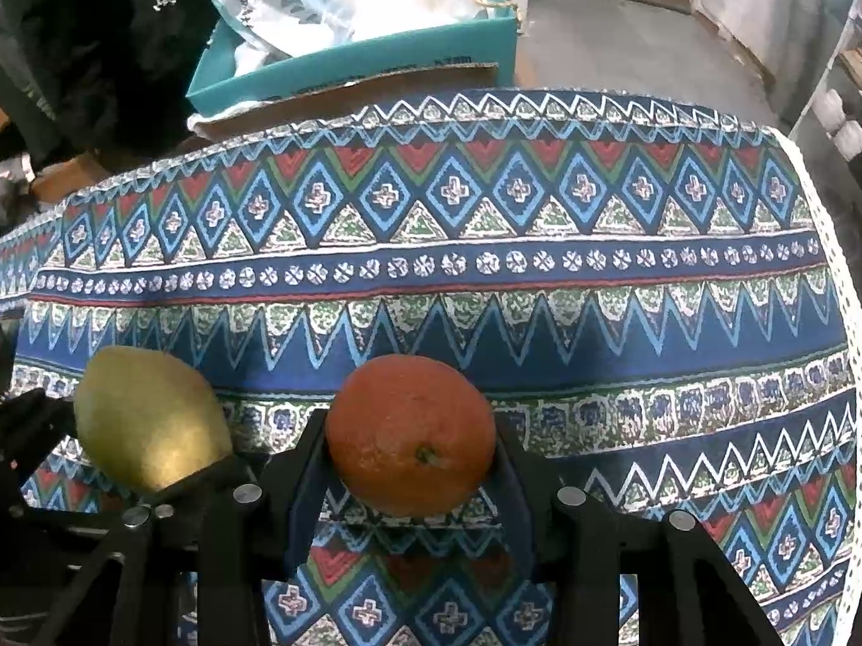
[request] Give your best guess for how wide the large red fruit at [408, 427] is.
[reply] It's about 4.5 cm across.
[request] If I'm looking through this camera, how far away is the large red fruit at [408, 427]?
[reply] The large red fruit at [408, 427] sits about 8.9 cm away.
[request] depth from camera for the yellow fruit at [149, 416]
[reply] Maybe 12.5 cm.
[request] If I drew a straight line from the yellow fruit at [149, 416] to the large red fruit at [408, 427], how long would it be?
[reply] Around 10.9 cm, point to point.
